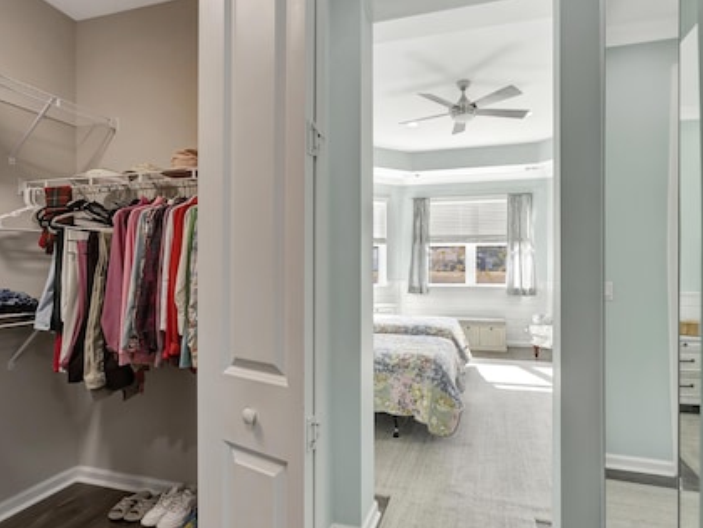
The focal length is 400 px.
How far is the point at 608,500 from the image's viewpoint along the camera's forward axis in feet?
5.08

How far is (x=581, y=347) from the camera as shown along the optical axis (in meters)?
1.61

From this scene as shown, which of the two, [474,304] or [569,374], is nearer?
[569,374]

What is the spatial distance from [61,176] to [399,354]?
2508 mm

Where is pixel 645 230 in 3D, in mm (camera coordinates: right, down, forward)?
(1138, -127, 1543)

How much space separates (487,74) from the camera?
3643 mm

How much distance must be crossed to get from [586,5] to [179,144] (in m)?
2.01

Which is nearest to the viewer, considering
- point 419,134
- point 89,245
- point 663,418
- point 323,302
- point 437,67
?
point 323,302

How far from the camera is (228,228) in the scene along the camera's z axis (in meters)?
1.00

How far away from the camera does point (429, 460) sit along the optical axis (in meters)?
2.75

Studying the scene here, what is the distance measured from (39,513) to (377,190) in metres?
5.43

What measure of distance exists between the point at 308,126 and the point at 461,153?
5507 millimetres

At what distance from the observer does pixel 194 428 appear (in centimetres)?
217

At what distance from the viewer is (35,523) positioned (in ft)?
6.47

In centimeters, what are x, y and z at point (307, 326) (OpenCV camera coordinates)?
(-9, 13, 87)

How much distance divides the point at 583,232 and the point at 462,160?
4.57m

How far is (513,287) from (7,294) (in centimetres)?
590

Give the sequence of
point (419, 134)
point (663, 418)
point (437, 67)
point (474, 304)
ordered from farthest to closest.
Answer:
1. point (474, 304)
2. point (419, 134)
3. point (437, 67)
4. point (663, 418)

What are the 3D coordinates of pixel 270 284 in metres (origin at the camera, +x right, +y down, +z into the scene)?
(-0.18, 0.05, 0.91)

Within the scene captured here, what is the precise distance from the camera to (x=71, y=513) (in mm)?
2054

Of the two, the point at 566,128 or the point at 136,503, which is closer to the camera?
the point at 566,128

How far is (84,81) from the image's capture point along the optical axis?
2.42 metres

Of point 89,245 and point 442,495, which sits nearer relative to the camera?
point 89,245
